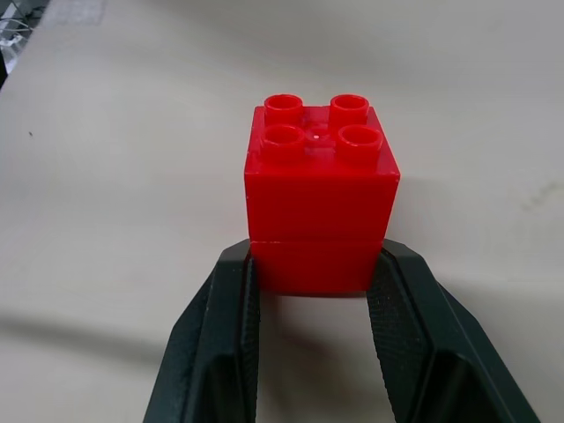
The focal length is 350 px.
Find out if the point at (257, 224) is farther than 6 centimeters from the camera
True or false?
True
